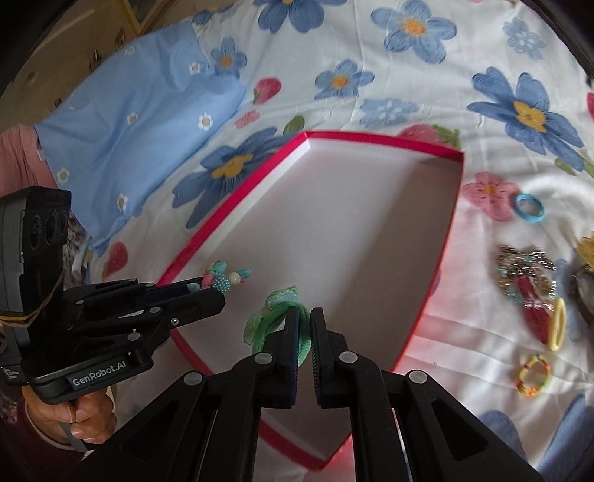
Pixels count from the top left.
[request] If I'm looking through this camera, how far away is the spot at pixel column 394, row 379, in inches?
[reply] 2.7 in, roughly.
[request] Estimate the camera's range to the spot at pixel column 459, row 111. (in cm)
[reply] Close to 27.4 cm.
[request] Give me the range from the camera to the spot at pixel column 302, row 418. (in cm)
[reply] The camera is 11.8 cm from the spot at pixel column 302, row 418.
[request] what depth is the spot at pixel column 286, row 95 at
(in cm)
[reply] 49.5 cm.
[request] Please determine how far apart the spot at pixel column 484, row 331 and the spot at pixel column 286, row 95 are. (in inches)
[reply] Looks like 24.7 in.
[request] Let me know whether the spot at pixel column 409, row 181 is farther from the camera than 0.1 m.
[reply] Yes
